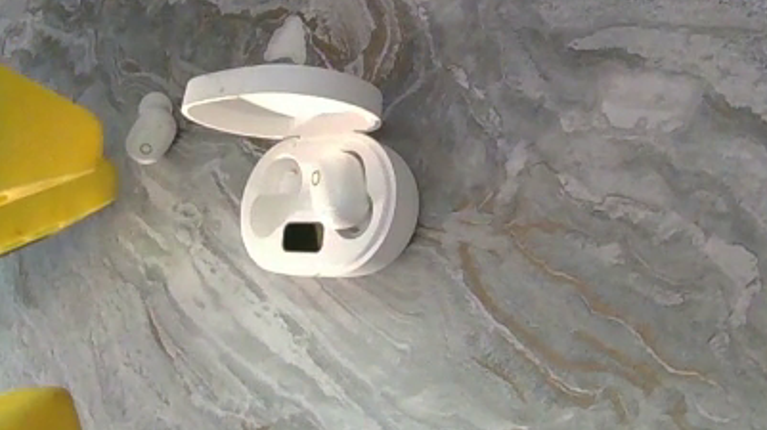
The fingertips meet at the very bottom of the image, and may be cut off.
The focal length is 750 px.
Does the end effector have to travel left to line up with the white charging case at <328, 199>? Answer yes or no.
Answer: yes
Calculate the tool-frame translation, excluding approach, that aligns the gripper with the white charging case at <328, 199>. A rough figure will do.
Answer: left by 3 cm / down by 3 cm
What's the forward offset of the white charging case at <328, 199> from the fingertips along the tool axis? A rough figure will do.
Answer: 10 cm
